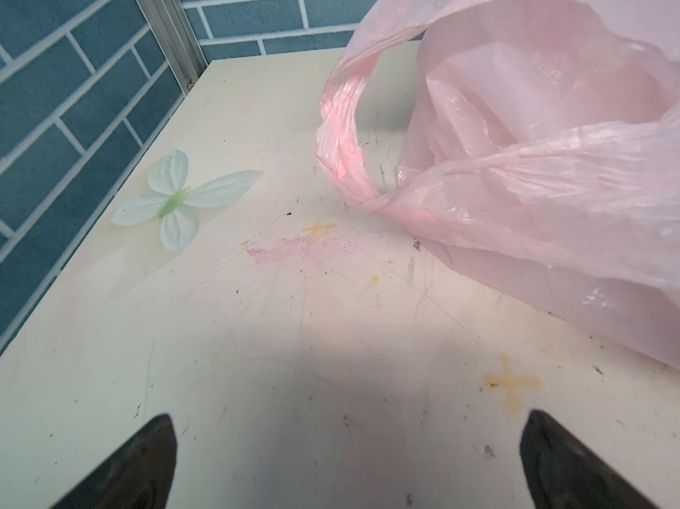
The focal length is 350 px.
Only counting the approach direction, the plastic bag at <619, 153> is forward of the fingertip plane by 2.6 cm.
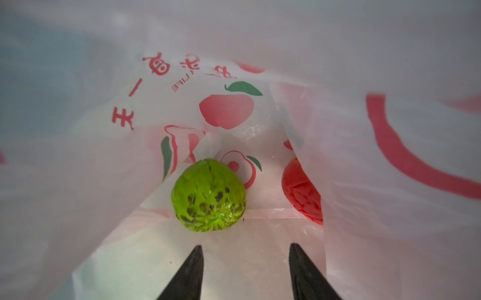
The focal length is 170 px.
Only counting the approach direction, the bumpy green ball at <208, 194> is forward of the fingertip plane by 6.5 cm.
